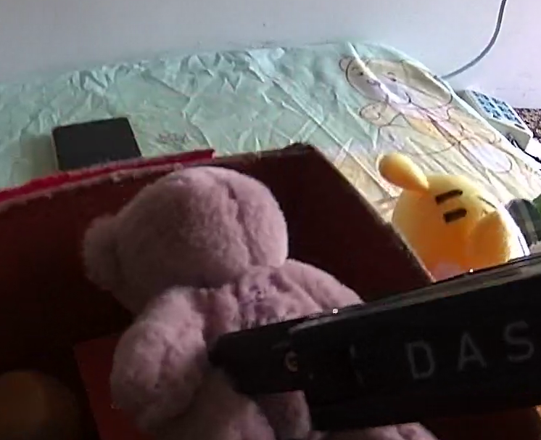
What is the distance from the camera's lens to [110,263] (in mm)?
175

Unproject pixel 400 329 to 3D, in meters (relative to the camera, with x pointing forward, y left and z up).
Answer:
(0.083, -0.021, -0.017)

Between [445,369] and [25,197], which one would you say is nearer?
[445,369]

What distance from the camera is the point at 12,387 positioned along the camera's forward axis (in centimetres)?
21.4

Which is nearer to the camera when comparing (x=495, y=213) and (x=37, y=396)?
(x=37, y=396)

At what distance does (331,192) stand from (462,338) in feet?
0.608

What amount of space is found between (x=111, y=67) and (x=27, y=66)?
0.321 ft

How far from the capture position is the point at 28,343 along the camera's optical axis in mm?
248

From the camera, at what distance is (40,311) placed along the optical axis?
24.3 cm

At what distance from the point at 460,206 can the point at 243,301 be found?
185 mm

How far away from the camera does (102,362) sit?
0.247 meters

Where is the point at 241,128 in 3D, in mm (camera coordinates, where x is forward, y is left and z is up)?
(525, 27, 90)

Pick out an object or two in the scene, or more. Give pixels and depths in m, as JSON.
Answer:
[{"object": "orange ball", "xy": [25, 419], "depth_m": 0.205}, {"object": "open red box", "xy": [9, 273], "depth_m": 0.224}]

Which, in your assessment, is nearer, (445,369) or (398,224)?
(445,369)

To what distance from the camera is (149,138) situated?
1.608ft

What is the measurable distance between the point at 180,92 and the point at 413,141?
0.825 ft

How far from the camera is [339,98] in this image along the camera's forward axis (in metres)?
0.611

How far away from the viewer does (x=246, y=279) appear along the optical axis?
16.0 centimetres
